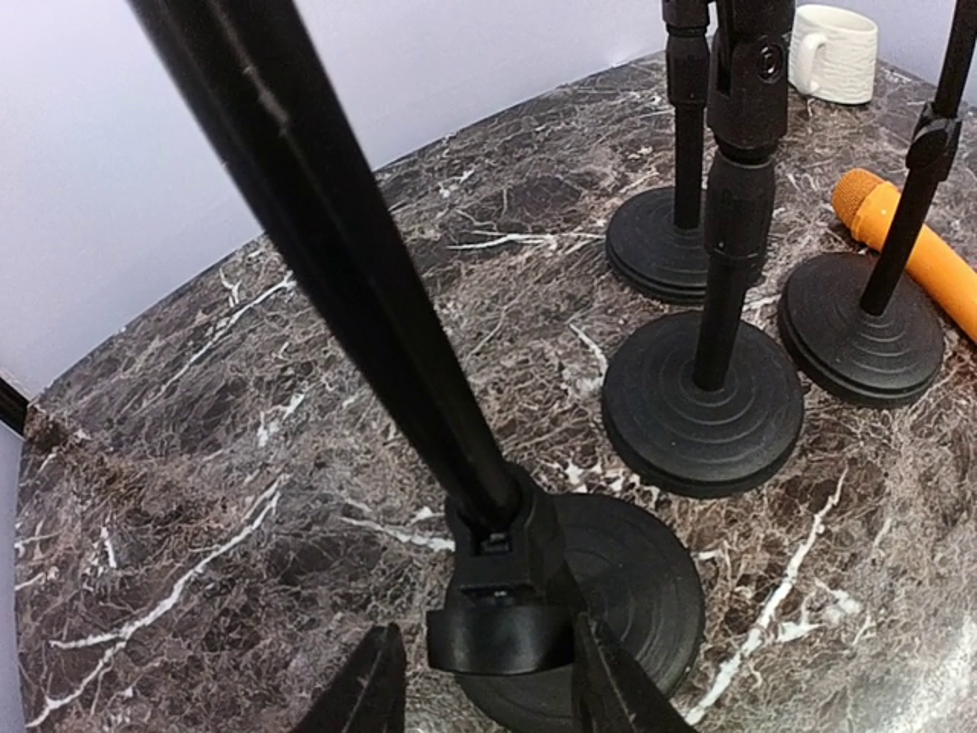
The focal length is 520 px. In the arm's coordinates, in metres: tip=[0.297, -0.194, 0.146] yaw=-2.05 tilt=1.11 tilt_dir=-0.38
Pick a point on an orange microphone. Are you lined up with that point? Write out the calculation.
Orange microphone: pixel (866, 199)
Going straight down, the gripper lands at: (488, 646)
Gap right in the picture ≈ 0.241 m
Gap up in the picture ≈ 0.235 m
Picture right, in the arm's axes = (cos(yaw), sin(yaw)) = (cos(-2.05), sin(-2.05)) = (-0.461, -0.887)
Picture up, in the arm's axes = (-sin(yaw), cos(yaw)) = (0.887, -0.461)
Move = gap right · picture right + gap up · picture up = 0.241 · (-0.461, -0.887) + 0.235 · (0.887, -0.461) = (0.097, -0.322) m
Goal = tip + move = (0.297, -0.194) + (0.097, -0.322) = (0.394, -0.516) m
Distance to move = √(0.097² + (-0.322)²) = 0.336 m
Lined up (within 0.02 m)? 0.336 ≥ 0.02, so no
